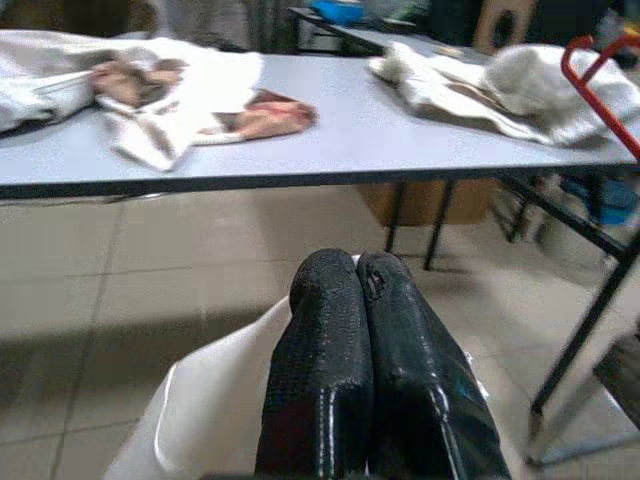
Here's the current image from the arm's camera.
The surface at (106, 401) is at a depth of 902 mm.
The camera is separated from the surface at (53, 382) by 918 mm.
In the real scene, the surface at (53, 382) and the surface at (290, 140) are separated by 836 mm, point to point.
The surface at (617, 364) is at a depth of 725 mm.
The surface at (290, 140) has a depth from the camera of 512 mm.
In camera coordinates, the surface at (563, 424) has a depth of 819 mm.
